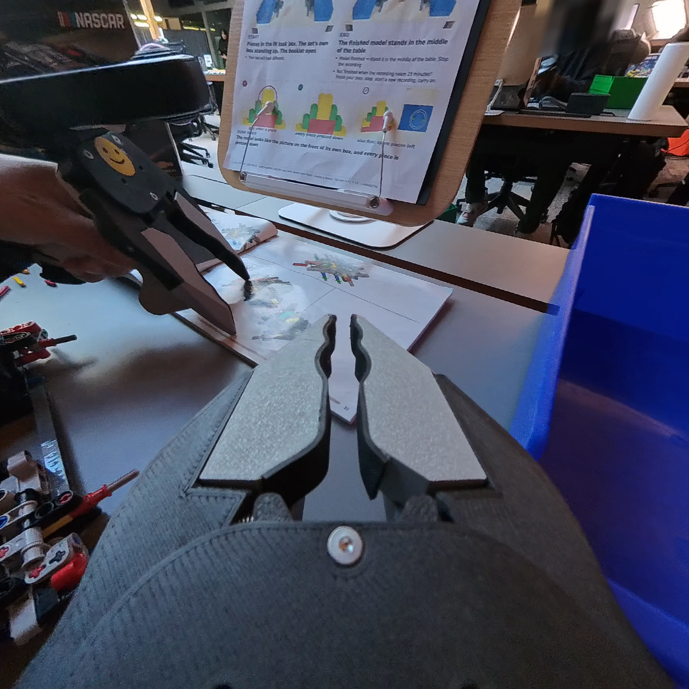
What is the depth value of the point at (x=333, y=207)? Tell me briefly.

The distance from the camera to the point at (x=333, y=207) is 36.0 cm.

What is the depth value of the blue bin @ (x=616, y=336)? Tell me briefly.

The distance from the camera to the blue bin @ (x=616, y=336) is 26.8 cm.

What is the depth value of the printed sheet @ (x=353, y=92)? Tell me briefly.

The distance from the camera to the printed sheet @ (x=353, y=92) is 32.3 cm.

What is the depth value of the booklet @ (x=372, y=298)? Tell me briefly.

The distance from the camera to the booklet @ (x=372, y=298) is 30.0 cm.

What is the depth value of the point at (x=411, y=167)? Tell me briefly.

The distance from the camera to the point at (x=411, y=167) is 30.9 cm.

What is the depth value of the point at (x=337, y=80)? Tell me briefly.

The distance from the camera to the point at (x=337, y=80) is 32.9 cm.

